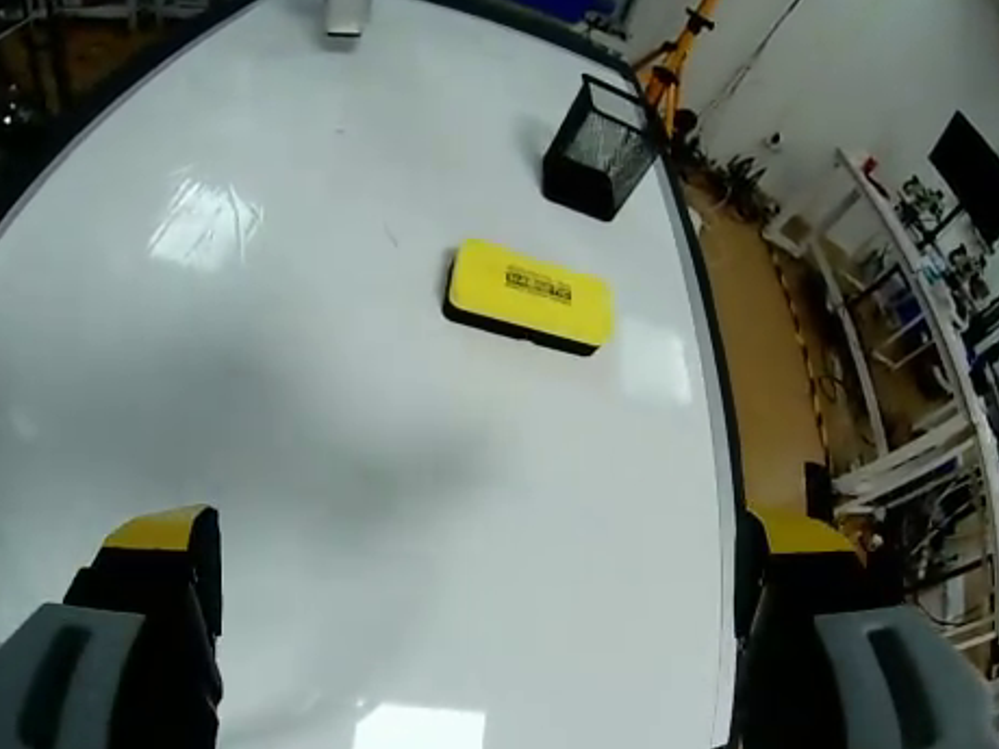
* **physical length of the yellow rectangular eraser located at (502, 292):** 111 mm.
